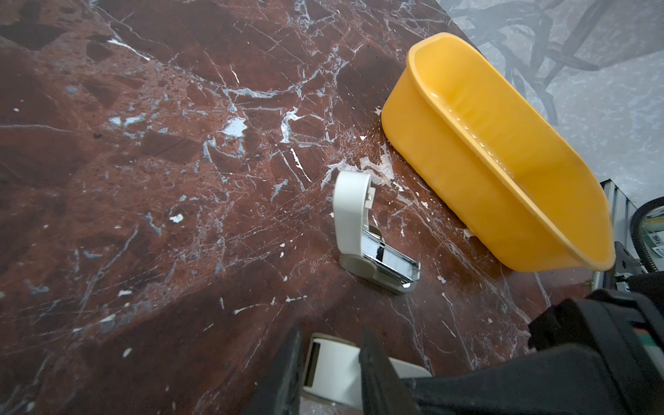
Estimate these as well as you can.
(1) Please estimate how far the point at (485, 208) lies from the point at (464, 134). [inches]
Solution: 2.8in.
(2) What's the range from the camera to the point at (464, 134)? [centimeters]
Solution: 18.0cm.
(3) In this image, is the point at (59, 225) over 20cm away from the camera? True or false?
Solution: False.
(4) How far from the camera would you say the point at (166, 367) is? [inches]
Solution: 4.4in.
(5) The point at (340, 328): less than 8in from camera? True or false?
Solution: True.
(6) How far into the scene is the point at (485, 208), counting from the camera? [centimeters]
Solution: 20.8cm.
